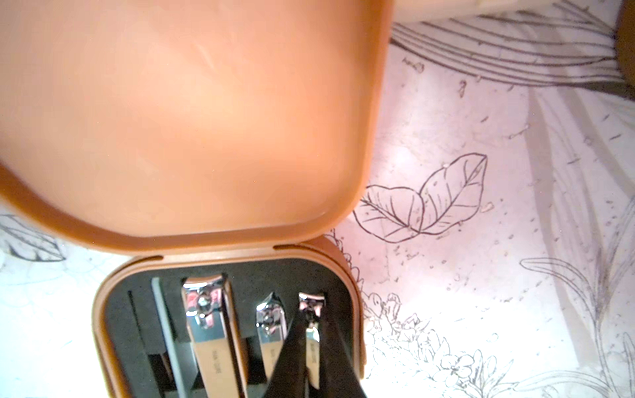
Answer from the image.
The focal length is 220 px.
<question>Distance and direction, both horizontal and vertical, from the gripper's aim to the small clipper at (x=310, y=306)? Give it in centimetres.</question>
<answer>left: 0.1 cm, up: 0.9 cm</answer>
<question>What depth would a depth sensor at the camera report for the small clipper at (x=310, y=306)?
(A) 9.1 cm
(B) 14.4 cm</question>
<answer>A</answer>
